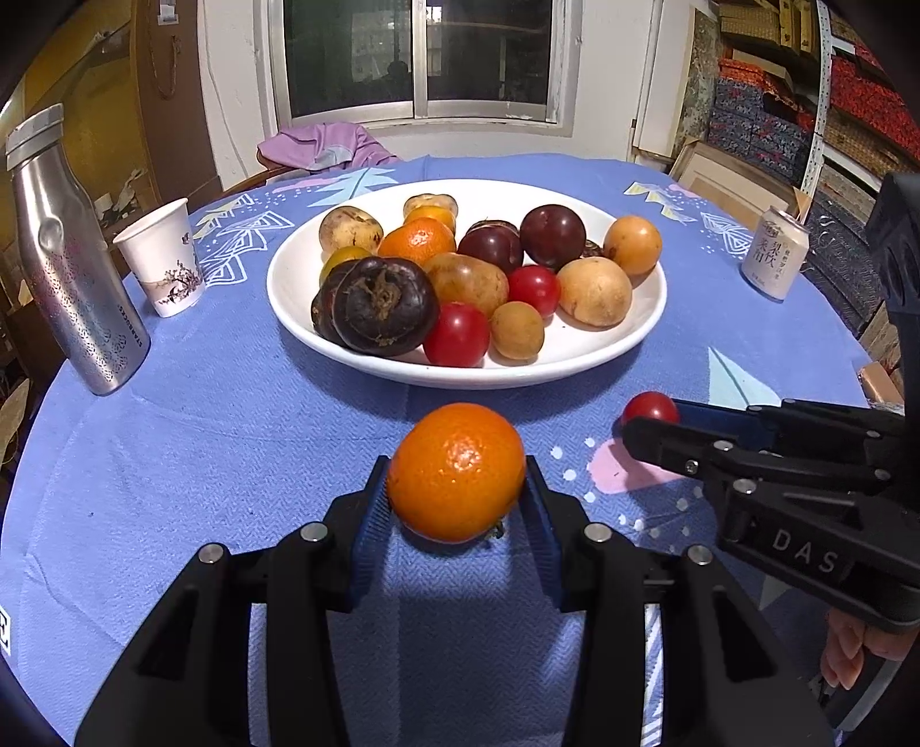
To stack the round tan fruit near [595, 296] on top of the orange near [455, 478], which way across the picture must the round tan fruit near [595, 296] be moved, right or left?
left
Rotate the picture so its right edge becomes the top. Is the orange near [455, 478] now below or above the round tan fruit near [595, 296]?
below
Calling sorted(objects, key=lambda o: o.y) on pixel coordinates with y pointing down, which is first, the orange near [455, 478] or the round tan fruit near [595, 296]?
the round tan fruit
